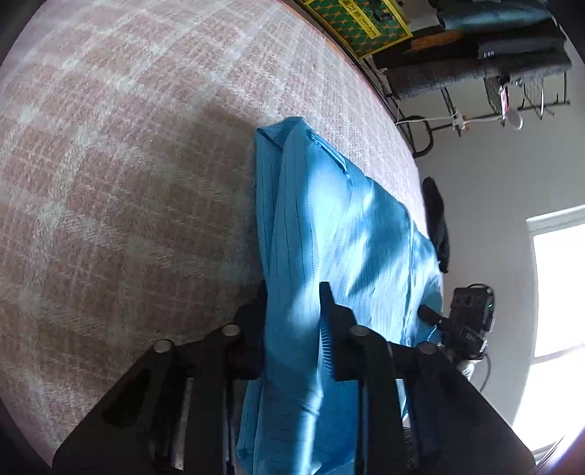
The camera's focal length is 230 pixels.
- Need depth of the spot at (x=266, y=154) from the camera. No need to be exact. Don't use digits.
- fourteen centimetres
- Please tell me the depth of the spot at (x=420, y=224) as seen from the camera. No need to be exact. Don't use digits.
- forty-eight centimetres
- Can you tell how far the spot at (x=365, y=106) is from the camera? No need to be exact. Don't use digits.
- thirty-four centimetres
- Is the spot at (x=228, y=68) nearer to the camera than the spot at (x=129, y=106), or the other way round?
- the spot at (x=129, y=106)
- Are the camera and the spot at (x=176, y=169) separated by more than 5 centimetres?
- yes
